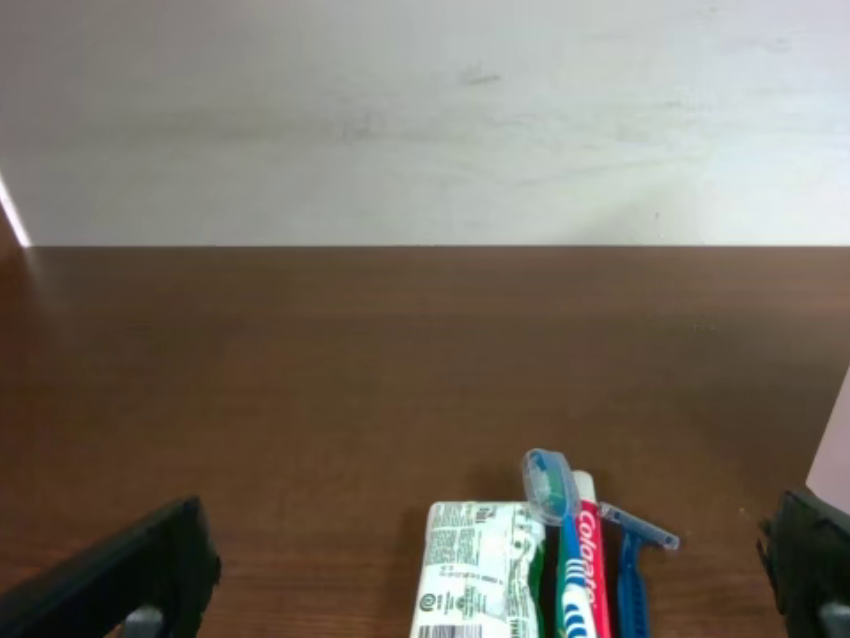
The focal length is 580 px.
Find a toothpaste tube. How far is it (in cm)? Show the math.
Position in the image: (484, 541)
Edge pixels: (421, 569), (538, 571)
Span in pixels = sqrt((538 - 421)**2 + (571 - 569)**2) = 117 px
Actual span ~ 5.1 cm
Distance = focal length * actual span / span in pixels = 580 * 5.1 / 117 = 25.3 cm
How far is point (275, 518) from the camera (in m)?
0.311
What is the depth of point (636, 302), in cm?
52.0
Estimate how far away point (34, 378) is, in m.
0.427
